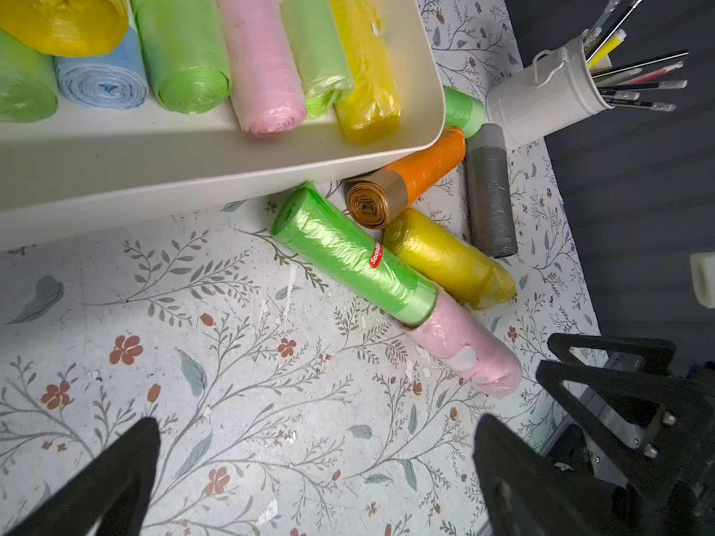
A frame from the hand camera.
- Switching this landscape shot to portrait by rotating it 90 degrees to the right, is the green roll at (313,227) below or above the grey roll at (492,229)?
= above
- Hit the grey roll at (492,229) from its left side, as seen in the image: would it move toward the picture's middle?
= no
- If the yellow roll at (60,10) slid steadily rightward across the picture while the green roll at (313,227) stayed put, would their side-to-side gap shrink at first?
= yes
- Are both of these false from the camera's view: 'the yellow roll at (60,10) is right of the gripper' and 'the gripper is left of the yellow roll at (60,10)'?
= yes
